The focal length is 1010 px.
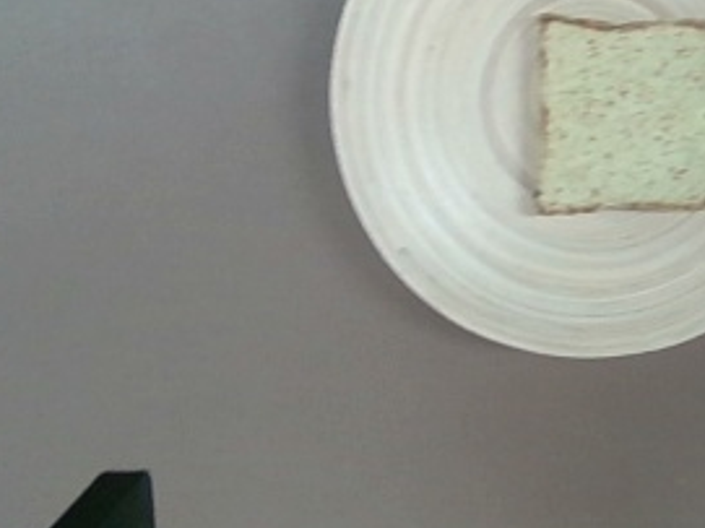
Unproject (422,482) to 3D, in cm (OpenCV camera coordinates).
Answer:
(4.8, 14.0, 67.1)

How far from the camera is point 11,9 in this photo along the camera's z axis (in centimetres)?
61.9

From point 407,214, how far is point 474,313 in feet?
0.244

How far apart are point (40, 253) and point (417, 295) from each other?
0.232 meters

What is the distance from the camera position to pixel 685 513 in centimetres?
65.7

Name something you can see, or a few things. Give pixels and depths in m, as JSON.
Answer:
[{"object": "toast", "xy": [659, 115], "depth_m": 0.569}, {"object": "plate", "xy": [430, 89], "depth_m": 0.591}]

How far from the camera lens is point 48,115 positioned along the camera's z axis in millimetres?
634

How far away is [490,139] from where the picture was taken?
23.60 inches

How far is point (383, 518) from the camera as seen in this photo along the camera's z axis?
679mm

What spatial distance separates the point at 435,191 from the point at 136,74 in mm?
192

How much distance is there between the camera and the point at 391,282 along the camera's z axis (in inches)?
25.27

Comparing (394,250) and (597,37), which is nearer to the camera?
(597,37)

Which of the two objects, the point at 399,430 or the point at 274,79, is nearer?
the point at 274,79

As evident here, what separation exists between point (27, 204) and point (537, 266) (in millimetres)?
312

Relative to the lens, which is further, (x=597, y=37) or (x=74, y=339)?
(x=74, y=339)

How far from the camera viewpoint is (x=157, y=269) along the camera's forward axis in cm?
65.2

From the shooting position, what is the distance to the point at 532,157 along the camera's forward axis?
0.600m

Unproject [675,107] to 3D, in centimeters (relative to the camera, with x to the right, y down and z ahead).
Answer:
(18.9, -9.1, 56.7)
